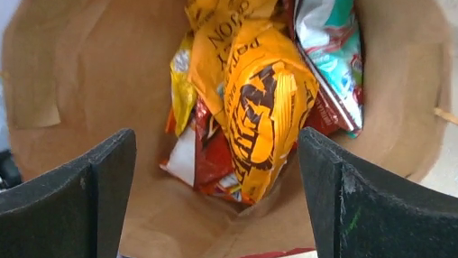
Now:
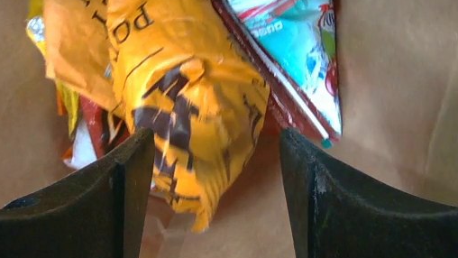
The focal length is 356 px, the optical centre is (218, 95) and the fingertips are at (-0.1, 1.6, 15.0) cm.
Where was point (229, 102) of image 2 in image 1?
[295, 84]
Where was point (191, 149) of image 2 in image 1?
[272, 106]
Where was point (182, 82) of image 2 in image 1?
[272, 74]
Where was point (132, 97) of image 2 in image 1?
[243, 79]
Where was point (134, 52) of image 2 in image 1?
[248, 57]
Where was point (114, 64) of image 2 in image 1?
[233, 67]
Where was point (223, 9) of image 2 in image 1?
[298, 46]
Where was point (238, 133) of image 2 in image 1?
[300, 100]
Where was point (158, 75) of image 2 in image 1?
[260, 68]
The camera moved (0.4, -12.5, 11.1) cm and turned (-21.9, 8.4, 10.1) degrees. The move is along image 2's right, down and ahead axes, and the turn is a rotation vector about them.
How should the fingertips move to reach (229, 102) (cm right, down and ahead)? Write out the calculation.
Match in image 1: (295, 84)
Lens distortion: small
Without the rotation = (295, 84) rotated by (21.9, -8.4, -10.1) degrees = (230, -69)
Shift in y = -69 - 102 = -171 px
Pixels from centre = -69 - 95 = -164 px
Depth = (focal length × move down - pixels from centre × move ahead) / shift = (356 × (-12.5) - (-164) × 11.1) / (-171) = (-4450 - (-1820.4)) / (-171) = -2629.6 / (-171) = 15.4 cm
Right of the camera = (x - centre x) × depth / focal length = (229 - 218) × 15.4 / 356 = 0.5 cm
Down from the camera = (y - centre y) × depth / focal length = (102 - 95) × 15.4 / 356 = 0.3 cm
Offset = (right, down, depth) - fingertips = (0.5, 0.3, 15.4) - (-0.1, 1.6, 15.0) = (0.6, -1.3, 0.4) cm
Would closing now pinch that exact spot? maybe
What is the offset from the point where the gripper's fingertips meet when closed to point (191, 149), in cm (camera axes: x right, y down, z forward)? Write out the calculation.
Match in image 1: (272, 106)
Lens distortion: small
Without the rotation = (272, 106) rotated by (21.9, -8.4, -10.1) degrees = (209, -40)
Shift in y = -40 - 149 = -189 px
Pixels from centre = -40 - 95 = -135 px
Depth = (focal length × move down - pixels from centre × move ahead) / shift = (356 × (-12.5) - (-135) × 11.1) / (-189) = (-4450 - (-1498.5)) / (-189) = -2951.5 / (-189) = 15.6 cm
Right of the camera = (x - centre x) × depth / focal length = (191 - 218) × 15.6 / 356 = -1.2 cm
Down from the camera = (y - centre y) × depth / focal length = (149 - 95) × 15.6 / 356 = 2.4 cm
Offset = (right, down, depth) - fingertips = (-1.2, 2.4, 15.6) - (-0.1, 1.6, 15.0) = (-1.1, 0.8, 0.6) cm
Would closing now pinch that exact spot? yes
